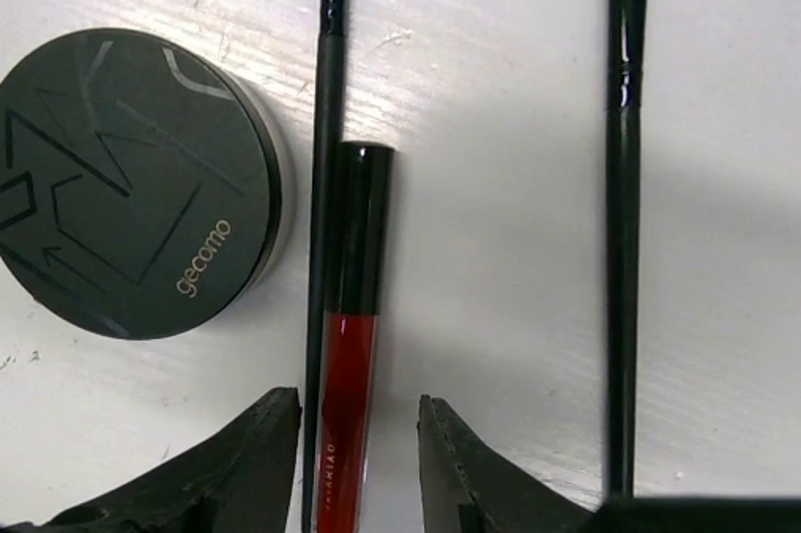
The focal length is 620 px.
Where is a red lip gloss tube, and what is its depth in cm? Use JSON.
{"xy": [358, 202], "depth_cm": 14.0}
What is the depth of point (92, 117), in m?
0.121
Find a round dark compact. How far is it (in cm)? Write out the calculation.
Location: (134, 174)
Edges: (54, 311), (202, 61)
Span in pixels = √((202 − 54)² + (311 − 61)²) = 291 px
Physical span ≈ 6.1 cm
Distance from the camera = focal length × physical span / span in pixels = 620 × 6.1 / 291 = 13.0 cm
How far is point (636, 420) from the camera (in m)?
0.158
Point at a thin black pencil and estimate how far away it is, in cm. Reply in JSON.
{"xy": [625, 120], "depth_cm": 13.7}
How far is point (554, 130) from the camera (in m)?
0.141
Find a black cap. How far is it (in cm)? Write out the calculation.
Location: (363, 163)
Edges: (350, 312), (366, 144)
Span in pixels = √((366 − 350)² + (312 − 144)²) = 169 px
Physical span ≈ 3.8 cm
Distance from the camera = focal length × physical span / span in pixels = 620 × 3.8 / 169 = 13.9 cm
